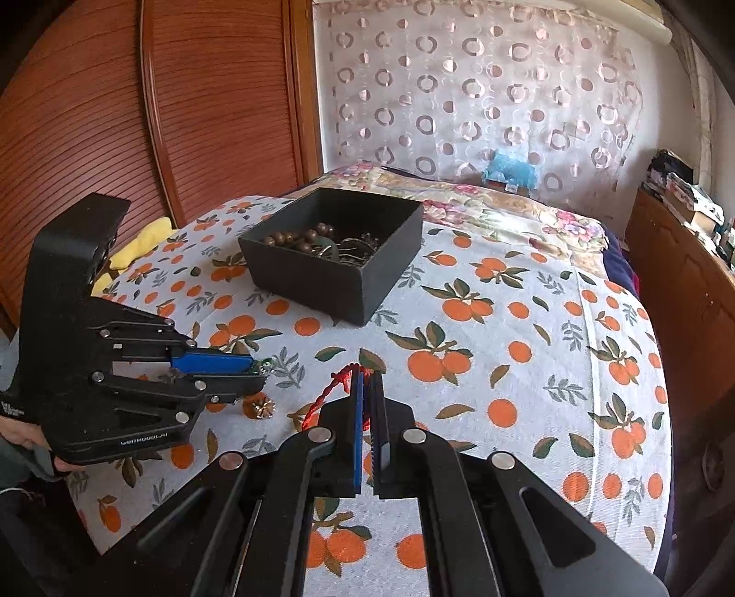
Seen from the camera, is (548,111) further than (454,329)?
Yes

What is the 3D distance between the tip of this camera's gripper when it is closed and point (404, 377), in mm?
63

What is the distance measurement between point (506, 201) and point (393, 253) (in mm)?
1164

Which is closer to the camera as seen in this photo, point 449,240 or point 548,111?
point 449,240

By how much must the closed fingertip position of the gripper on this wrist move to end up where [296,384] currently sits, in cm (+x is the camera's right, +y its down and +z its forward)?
(-4.9, 1.5, 5.7)

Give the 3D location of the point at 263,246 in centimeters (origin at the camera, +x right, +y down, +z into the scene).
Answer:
(-8.3, -5.2, 21.5)

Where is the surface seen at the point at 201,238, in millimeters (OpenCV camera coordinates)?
(-246, -108, 364)

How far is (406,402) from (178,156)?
101.0 centimetres

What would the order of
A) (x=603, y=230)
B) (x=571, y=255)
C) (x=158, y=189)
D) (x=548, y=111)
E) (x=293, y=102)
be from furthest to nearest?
1. (x=548, y=111)
2. (x=293, y=102)
3. (x=603, y=230)
4. (x=571, y=255)
5. (x=158, y=189)

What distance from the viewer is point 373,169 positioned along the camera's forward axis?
4.435 ft

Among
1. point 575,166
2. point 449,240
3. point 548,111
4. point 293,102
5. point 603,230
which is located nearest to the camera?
point 449,240

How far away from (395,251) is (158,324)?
19.0 centimetres

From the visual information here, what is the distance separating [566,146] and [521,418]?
2004mm

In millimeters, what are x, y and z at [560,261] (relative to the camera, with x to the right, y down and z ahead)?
(227, -56, 270)

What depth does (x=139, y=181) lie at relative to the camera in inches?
24.31

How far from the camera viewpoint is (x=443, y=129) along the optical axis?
1634mm

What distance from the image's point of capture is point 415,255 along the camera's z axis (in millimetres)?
291

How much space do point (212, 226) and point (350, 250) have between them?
0.894ft

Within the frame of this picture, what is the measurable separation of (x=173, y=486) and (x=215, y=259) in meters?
0.267

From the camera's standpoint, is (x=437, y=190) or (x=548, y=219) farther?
(x=437, y=190)

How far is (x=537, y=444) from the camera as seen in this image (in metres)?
0.140

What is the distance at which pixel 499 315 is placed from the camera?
22.3cm

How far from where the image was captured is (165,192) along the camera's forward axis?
70.3cm

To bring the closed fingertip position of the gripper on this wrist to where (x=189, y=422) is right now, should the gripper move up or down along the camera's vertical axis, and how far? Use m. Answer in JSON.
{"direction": "down", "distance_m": 0.020}

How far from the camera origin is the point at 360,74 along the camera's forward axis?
1.556 m

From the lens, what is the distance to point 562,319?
0.700 feet

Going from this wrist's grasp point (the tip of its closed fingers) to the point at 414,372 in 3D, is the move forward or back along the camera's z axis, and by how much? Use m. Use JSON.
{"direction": "forward", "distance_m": 0.059}
